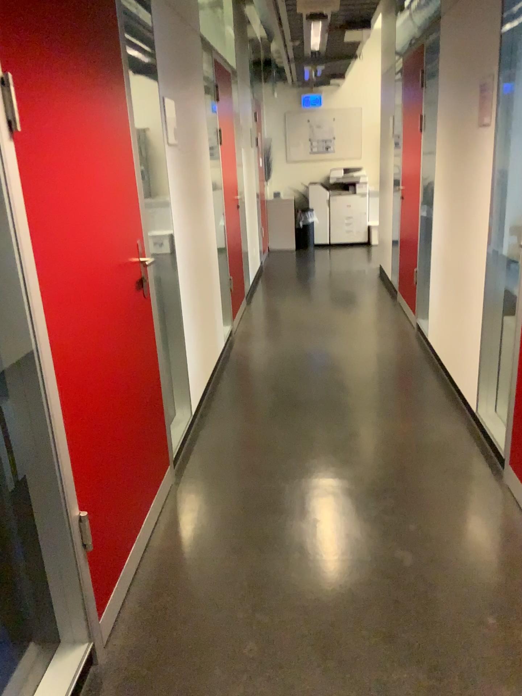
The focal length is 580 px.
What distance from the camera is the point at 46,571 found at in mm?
1614

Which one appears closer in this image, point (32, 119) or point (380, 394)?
point (32, 119)

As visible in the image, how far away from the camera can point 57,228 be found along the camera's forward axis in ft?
5.06

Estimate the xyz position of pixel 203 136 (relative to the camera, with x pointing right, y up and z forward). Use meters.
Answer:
(-0.37, 1.35, 3.82)

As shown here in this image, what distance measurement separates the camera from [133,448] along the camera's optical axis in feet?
7.11

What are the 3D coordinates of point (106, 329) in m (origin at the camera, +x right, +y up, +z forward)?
(-0.51, 0.04, 1.91)

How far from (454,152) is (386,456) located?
1790 mm

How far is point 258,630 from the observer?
182cm

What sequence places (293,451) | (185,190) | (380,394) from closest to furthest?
(293,451) → (185,190) → (380,394)

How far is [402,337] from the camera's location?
4.40 metres

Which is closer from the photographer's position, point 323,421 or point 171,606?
point 171,606

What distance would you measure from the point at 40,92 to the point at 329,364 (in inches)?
112

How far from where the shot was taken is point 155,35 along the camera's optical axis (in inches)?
104

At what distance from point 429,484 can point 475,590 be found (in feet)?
2.12

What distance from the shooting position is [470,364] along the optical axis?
2.98 m

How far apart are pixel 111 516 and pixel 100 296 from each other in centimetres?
72

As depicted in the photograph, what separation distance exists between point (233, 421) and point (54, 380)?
1.86m

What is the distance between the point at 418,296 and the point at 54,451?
3.40 m

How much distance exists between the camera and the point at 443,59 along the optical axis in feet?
11.4

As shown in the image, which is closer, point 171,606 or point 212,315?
point 171,606

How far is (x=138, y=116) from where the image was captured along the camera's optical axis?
2541mm

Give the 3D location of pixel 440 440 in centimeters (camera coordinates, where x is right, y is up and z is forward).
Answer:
(90, -50, 289)

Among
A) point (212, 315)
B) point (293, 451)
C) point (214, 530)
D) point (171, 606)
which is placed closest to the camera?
point (171, 606)
